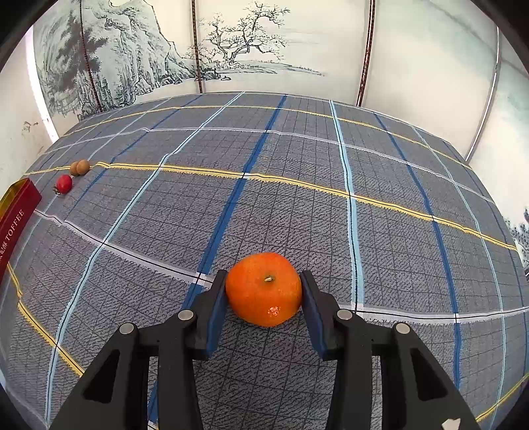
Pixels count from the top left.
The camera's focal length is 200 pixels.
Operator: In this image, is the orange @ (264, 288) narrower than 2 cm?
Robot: No
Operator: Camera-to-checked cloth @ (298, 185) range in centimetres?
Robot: In camera coordinates, the checked cloth @ (298, 185) has a depth of 18.7 cm.
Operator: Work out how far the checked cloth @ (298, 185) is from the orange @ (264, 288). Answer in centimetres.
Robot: The estimated distance from the orange @ (264, 288) to the checked cloth @ (298, 185) is 11.9 cm.
